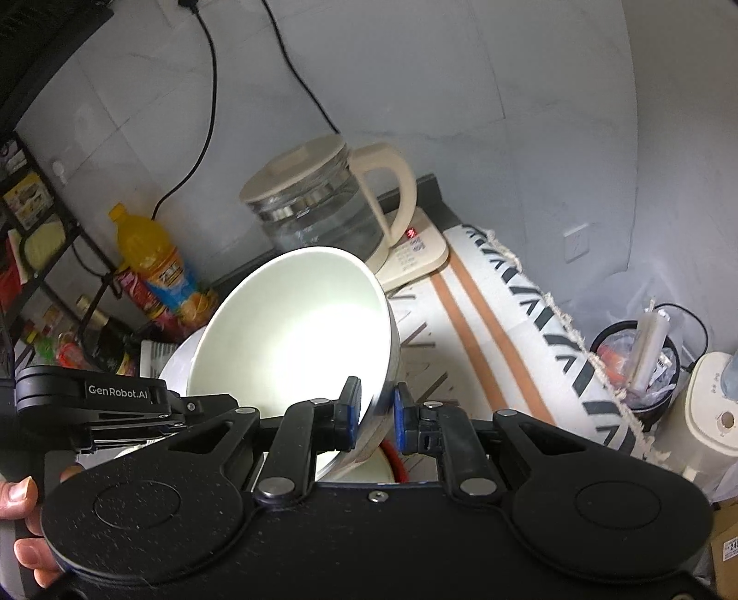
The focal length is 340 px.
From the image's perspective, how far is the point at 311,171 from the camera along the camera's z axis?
1.101 feet

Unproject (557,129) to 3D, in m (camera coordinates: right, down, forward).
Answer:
(0.343, -0.336, 0.530)

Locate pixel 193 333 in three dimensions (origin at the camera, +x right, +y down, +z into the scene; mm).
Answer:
(-337, 52, 557)

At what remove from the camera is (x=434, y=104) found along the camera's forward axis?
468 millimetres

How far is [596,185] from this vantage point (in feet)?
2.08

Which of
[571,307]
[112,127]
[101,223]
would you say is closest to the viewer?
[112,127]

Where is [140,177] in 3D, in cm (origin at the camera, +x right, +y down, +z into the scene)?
(-37.7, -20.0, 42.1)

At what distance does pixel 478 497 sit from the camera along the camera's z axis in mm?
52

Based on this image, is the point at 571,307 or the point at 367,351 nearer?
the point at 367,351

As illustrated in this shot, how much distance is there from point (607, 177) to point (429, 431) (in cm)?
81.1

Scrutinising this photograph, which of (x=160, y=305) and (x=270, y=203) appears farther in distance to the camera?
(x=160, y=305)

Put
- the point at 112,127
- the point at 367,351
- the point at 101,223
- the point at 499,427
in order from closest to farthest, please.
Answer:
the point at 499,427, the point at 367,351, the point at 112,127, the point at 101,223

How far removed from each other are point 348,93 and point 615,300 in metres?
0.79

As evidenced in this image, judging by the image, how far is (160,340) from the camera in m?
0.54

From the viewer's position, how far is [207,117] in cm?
40.0

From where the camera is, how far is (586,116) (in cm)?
51.7

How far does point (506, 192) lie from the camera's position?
0.60 metres

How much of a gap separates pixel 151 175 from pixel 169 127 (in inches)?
3.28

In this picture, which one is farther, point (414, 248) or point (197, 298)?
point (197, 298)

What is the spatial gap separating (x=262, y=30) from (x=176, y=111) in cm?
16.9

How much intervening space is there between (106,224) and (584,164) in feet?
3.07

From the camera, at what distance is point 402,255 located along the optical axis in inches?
17.96

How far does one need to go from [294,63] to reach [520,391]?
0.50 metres
